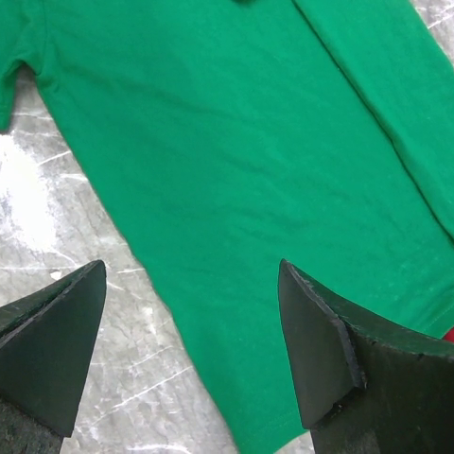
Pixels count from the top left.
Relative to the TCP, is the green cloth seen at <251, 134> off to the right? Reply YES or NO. YES
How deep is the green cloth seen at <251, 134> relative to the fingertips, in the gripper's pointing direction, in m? approximately 0.196 m
